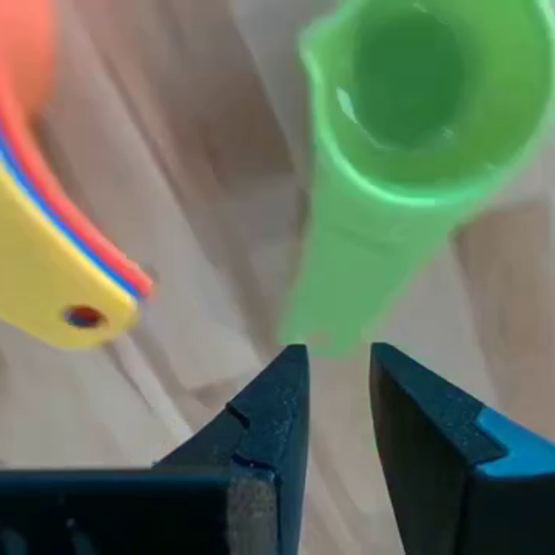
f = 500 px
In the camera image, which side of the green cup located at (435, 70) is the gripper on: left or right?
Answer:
left
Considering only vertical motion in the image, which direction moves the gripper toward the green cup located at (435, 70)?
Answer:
up
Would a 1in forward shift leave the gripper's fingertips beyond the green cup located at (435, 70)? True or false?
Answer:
false
